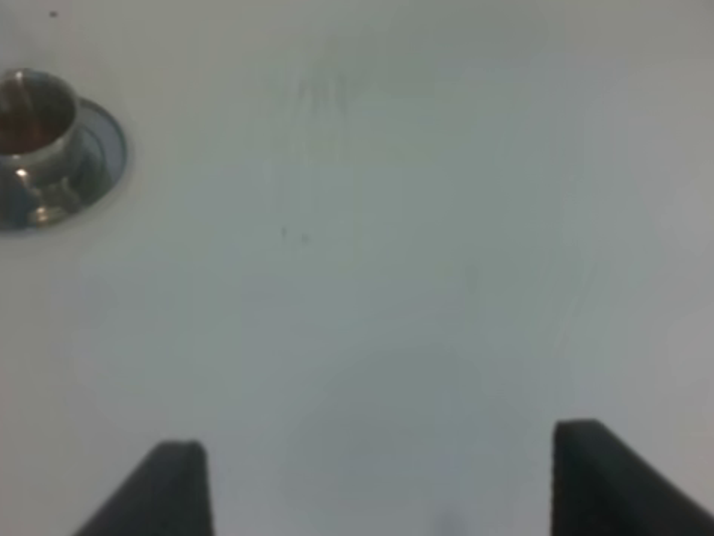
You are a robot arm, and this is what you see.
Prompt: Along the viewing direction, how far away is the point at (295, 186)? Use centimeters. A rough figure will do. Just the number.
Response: 47

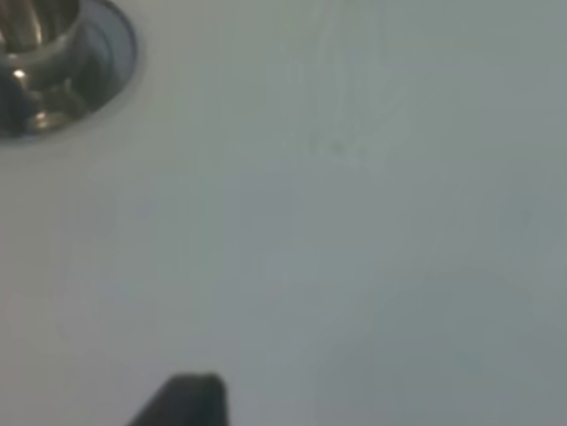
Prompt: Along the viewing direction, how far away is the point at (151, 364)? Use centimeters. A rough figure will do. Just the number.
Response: 40

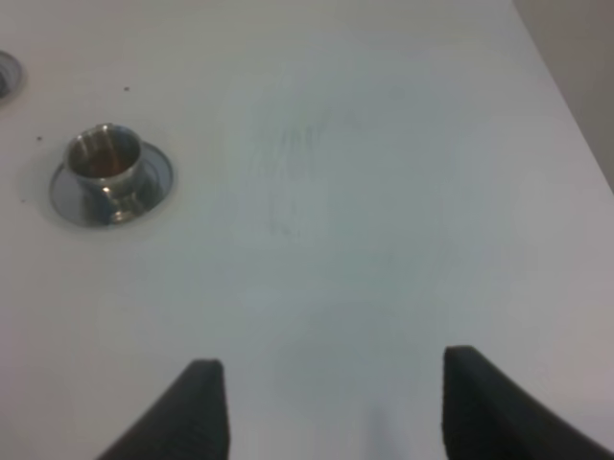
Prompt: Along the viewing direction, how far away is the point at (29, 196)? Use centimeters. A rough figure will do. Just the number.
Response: 46

